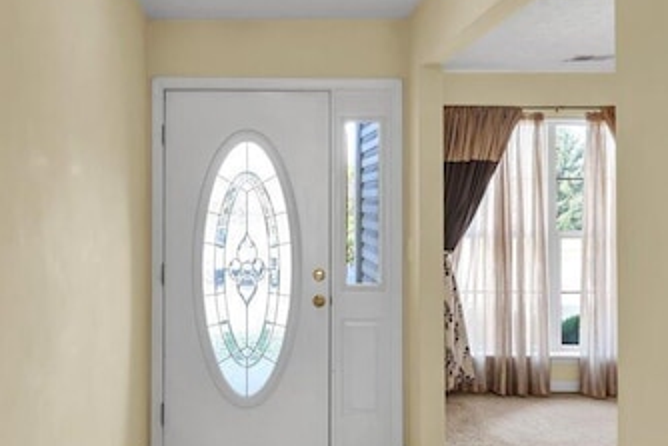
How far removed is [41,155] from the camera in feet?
5.89

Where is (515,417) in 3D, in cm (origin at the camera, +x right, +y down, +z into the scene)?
(127, 139, 494)

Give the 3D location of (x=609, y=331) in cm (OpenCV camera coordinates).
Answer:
(215, 86, 556)

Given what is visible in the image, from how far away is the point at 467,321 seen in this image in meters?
5.48

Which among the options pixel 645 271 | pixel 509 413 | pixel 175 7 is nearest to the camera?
pixel 645 271

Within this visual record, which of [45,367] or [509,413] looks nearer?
[45,367]

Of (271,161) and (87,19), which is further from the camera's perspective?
(271,161)

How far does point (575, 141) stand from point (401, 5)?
2650 mm

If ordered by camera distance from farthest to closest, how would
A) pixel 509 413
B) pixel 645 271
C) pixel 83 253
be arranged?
pixel 509 413 → pixel 83 253 → pixel 645 271

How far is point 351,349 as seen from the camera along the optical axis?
386cm

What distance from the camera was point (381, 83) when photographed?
12.5 ft

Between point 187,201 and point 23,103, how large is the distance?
2.08 meters

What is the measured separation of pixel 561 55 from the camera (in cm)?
458

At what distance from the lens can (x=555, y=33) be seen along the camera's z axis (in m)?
4.01

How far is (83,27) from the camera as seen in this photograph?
7.36ft

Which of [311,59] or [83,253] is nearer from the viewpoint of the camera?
[83,253]

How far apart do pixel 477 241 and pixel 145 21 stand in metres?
3.18

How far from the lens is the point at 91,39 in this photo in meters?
2.37

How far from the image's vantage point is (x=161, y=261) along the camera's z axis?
3677 mm

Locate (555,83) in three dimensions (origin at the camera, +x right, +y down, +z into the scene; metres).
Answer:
(1.70, -1.10, 5.36)

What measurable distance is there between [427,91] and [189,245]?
1580mm

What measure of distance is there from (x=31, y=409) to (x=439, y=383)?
2373mm

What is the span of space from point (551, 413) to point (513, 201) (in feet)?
5.34
